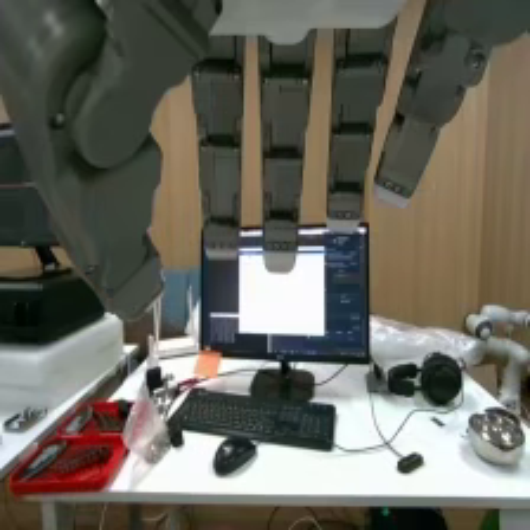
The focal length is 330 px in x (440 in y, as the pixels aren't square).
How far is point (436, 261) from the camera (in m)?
2.535
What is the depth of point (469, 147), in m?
2.481
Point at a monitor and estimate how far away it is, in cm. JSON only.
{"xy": [318, 311], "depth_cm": 102.0}
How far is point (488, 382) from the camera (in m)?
2.054
